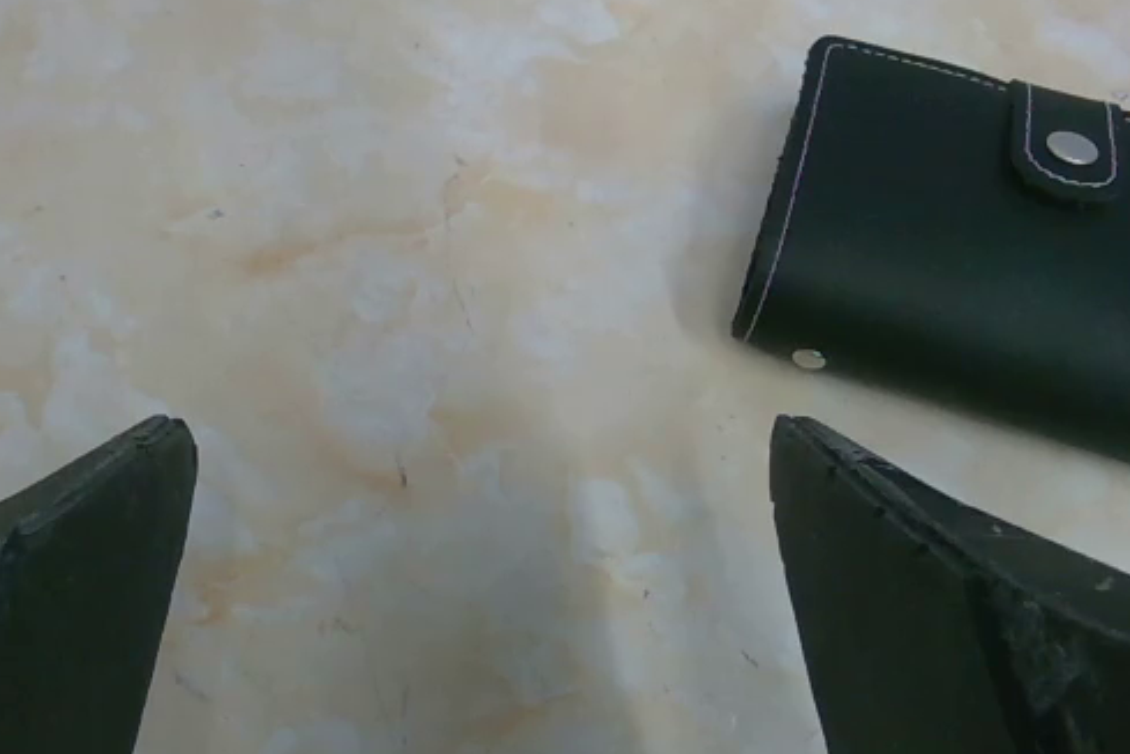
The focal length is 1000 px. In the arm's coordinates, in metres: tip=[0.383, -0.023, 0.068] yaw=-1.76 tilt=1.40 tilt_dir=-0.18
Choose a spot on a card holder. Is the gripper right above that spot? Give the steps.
Card holder: at (1043, 257)
Spot straight below the gripper: (488, 550)
Gap right in the image ≈ 0.107 m
Gap up in the image ≈ 0.047 m
Image right, in the arm's axes = (cos(yaw), sin(yaw)) = (cos(-1.76), sin(-1.76)) = (-0.188, -0.982)
Image up, in the arm's axes = (-sin(yaw), cos(yaw)) = (0.982, -0.188)
Move = gap right × image right + gap up × image up = 0.107 × (-0.188, -0.982) + 0.047 × (0.982, -0.188) = (0.026, -0.114) m
New position = tip + move = (0.383, -0.023) + (0.026, -0.114) = (0.409, -0.137) m
Distance to move = √(0.026² + (-0.114)²) = 0.117 m
Lined up (within 0.02 m)? 0.117 ≥ 0.02, so no
